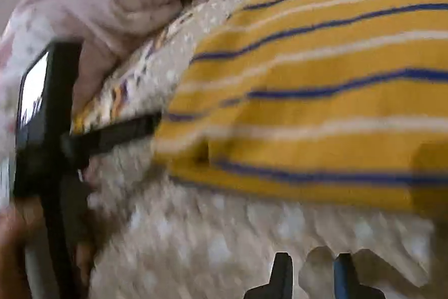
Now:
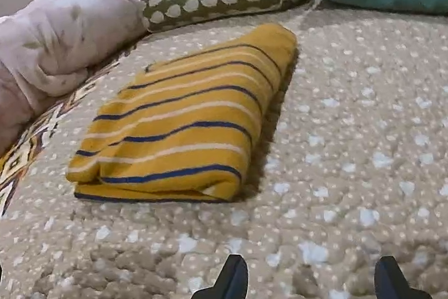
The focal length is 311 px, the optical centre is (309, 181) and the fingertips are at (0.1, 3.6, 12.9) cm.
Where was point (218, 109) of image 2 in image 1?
[446, 47]
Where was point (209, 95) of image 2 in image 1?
[412, 18]
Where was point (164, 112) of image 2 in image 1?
[325, 45]
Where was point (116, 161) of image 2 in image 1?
[238, 135]
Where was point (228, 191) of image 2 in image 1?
out of view
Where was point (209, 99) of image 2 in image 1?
[416, 26]
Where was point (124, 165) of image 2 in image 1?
[253, 142]
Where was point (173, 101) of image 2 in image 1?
[338, 26]
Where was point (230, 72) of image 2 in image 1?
out of view
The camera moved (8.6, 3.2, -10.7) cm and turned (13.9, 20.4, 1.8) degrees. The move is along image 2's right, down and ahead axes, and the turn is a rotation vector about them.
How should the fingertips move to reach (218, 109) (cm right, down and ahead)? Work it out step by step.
Same point in image 1: (446, 47)
Lens distortion: too large to triangulate
Depth by eye ≈ 24.3 cm
Right of the camera ≈ -7.5 cm
Down from the camera ≈ -5.9 cm
Offset = (right, down, depth) - fingertips = (-7.5, -5.9, 24.3) - (0.1, 3.6, 12.9) = (-7.6, -9.5, 11.4) cm
Between the fingers? no
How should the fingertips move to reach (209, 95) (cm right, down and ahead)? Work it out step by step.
Same point in image 1: (412, 18)
Lens distortion: too large to triangulate
Depth by eye ≈ 25.6 cm
Right of the camera ≈ -8.8 cm
Down from the camera ≈ -7.6 cm
Offset = (right, down, depth) - fingertips = (-8.8, -7.6, 25.6) - (0.1, 3.6, 12.9) = (-8.9, -11.2, 12.7) cm
Between the fingers? no
